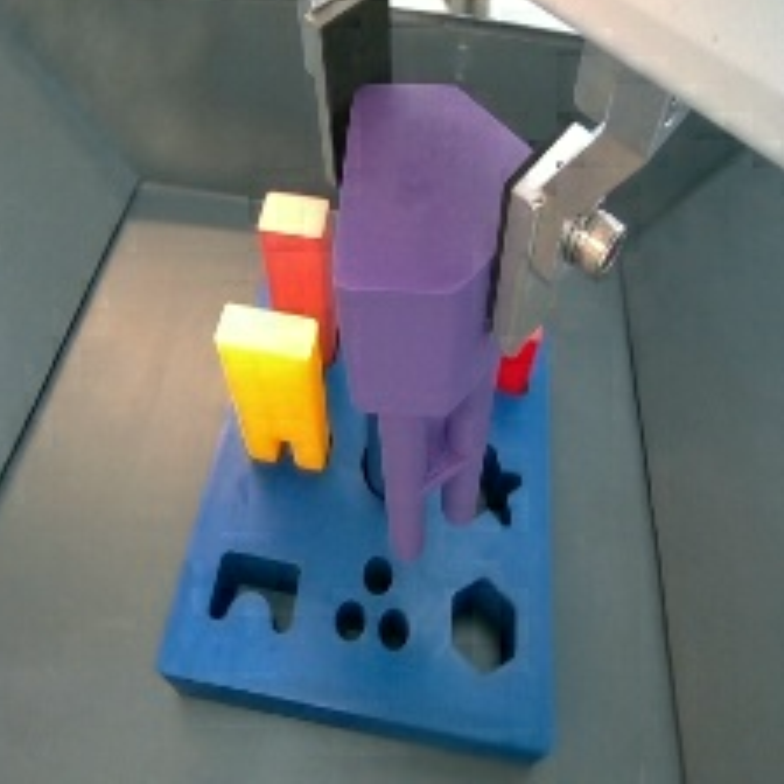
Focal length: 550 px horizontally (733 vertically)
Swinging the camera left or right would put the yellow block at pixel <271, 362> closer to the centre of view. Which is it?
left

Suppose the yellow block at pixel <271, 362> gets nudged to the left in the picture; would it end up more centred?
no

